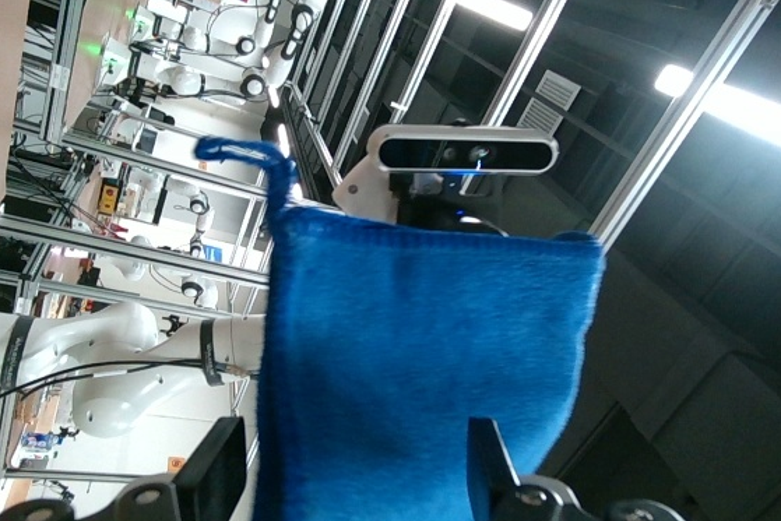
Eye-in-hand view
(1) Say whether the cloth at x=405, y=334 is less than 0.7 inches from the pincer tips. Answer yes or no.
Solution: No.
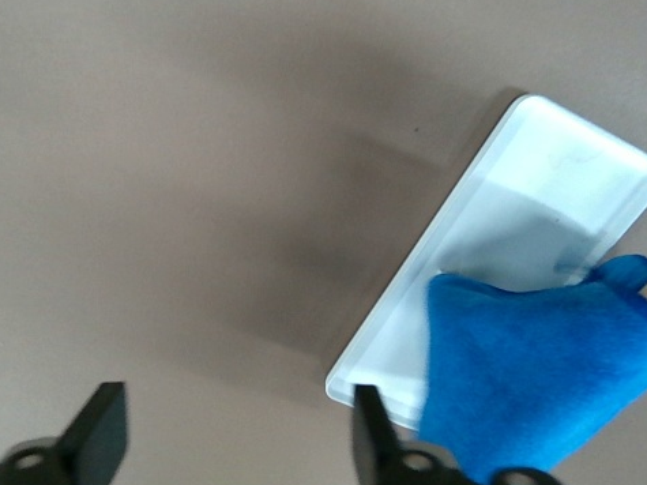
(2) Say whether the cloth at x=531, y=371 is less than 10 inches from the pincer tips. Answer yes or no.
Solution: Yes.
